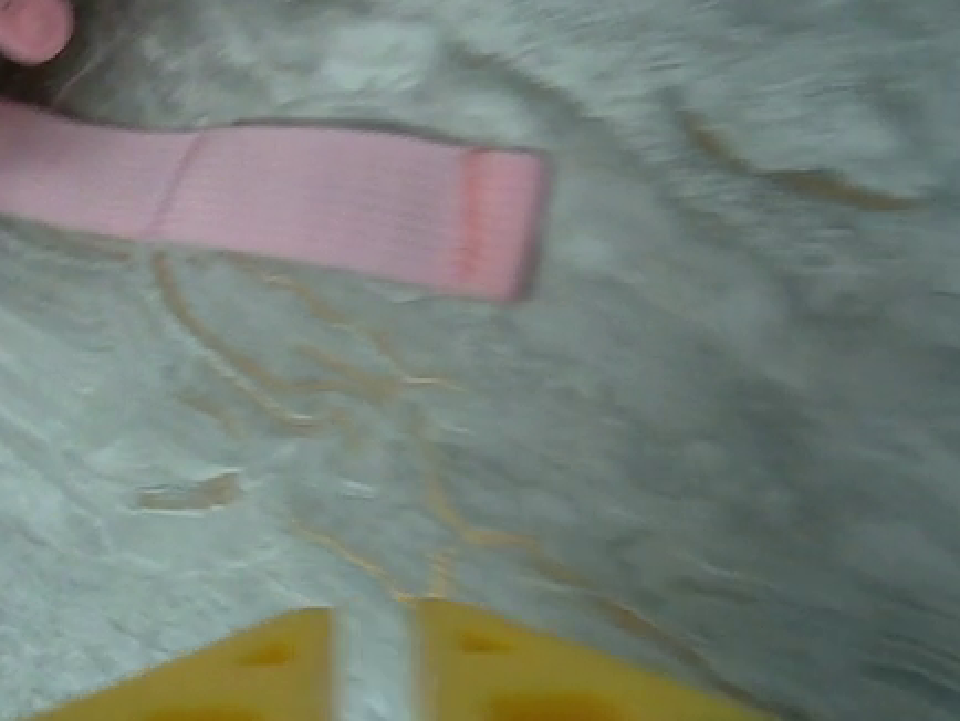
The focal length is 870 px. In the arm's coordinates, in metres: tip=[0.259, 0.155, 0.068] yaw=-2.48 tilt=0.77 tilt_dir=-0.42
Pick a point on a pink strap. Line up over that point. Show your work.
Pink strap: at (370, 202)
Spot straight below the gripper: (510, 598)
Gap right in the picture ≈ -0.022 m
Gap up in the picture ≈ 0.071 m
Picture right, in the arm's axes = (cos(yaw), sin(yaw)) = (cos(-2.48), sin(-2.48)) = (-0.789, -0.614)
Picture up, in the arm's axes = (-sin(yaw), cos(yaw)) = (0.614, -0.789)
Move = gap right * picture right + gap up * picture up = -0.022 * (-0.789, -0.614) + 0.071 * (0.614, -0.789) = (0.061, -0.043) m
Target = tip + move = (0.259, 0.155) + (0.061, -0.043) = (0.320, 0.112) m
Length of the move = sqrt(0.061^2 + (-0.043)^2) = 0.075 m
Lined up before moving (within 0.02 m)? 0.075 >= 0.02, so no
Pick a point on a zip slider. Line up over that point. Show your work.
Zip slider: at (21, 14)
Spot straight below the gripper: (510, 598)
Gap right in the picture ≈ -0.075 m
Gap up in the picture ≈ 0.105 m
Picture right, in the arm's axes = (cos(yaw), sin(yaw)) = (cos(-2.48), sin(-2.48)) = (-0.789, -0.614)
Picture up, in the arm's axes = (-sin(yaw), cos(yaw)) = (0.614, -0.789)
Move = gap right * picture right + gap up * picture up = -0.075 * (-0.789, -0.614) + 0.105 * (0.614, -0.789) = (0.124, -0.037) m
Target = tip + move = (0.259, 0.155) + (0.124, -0.037) = (0.383, 0.118) m
Length of the move = sqrt(0.124^2 + (-0.037)^2) = 0.129 m
Lined up before moving (within 0.02 m)? 0.129 >= 0.02, so no
